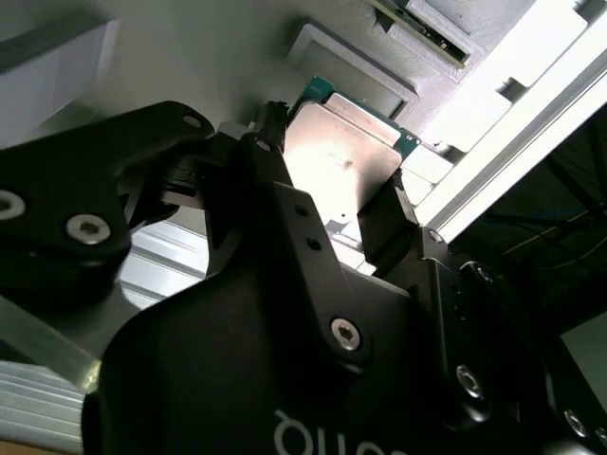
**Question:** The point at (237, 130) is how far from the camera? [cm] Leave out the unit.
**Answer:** 12.6

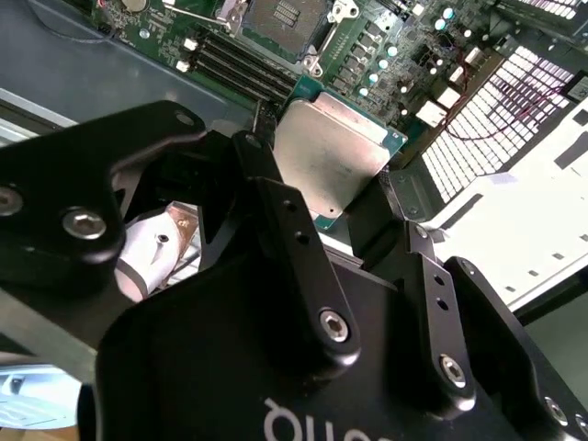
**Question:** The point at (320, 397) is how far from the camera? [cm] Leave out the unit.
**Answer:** 6.3

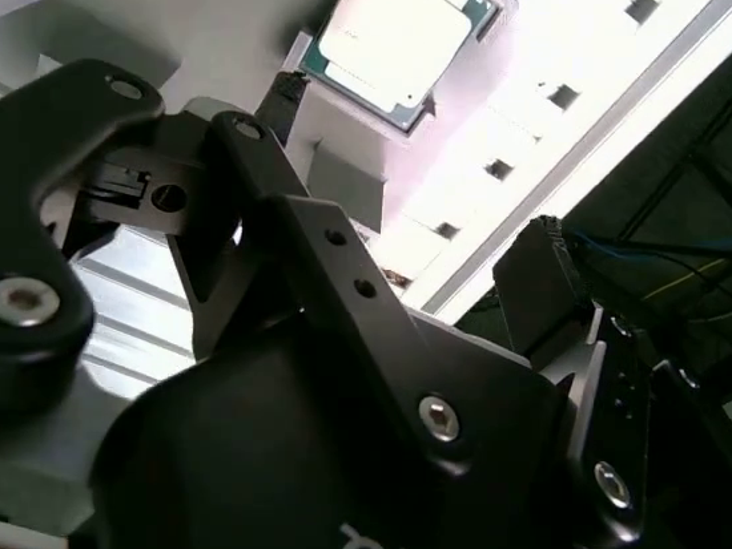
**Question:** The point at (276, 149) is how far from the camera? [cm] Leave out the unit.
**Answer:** 11.1

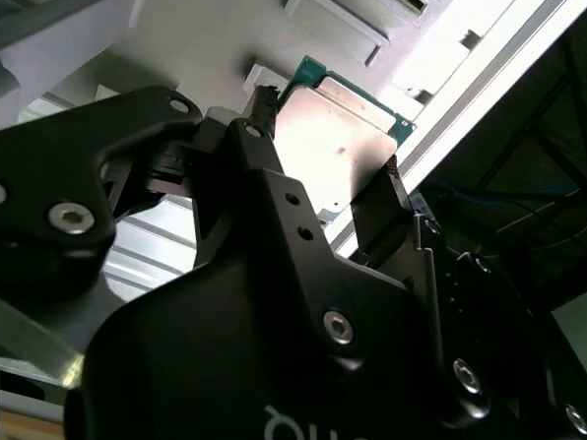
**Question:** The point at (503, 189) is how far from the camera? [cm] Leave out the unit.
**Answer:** 124.6

